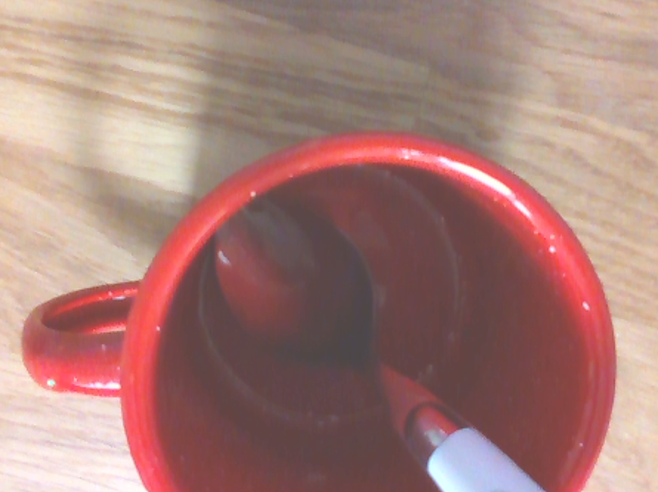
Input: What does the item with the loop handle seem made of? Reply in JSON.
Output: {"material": "glazed ceramic"}
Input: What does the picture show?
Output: A red mug with a spoon in it sits on a light wood-look surface.
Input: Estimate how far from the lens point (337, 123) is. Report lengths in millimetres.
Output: 227
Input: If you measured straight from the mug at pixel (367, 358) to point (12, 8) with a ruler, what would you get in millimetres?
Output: 121
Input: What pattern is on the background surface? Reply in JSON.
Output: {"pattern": "wood grain"}
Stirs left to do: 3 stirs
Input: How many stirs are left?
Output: There are 3 stirs left.
